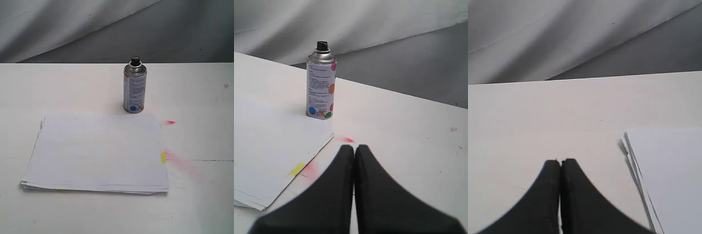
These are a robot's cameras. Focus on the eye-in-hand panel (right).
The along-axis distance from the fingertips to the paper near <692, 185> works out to 0.215 m.
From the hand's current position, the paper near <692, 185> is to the right.
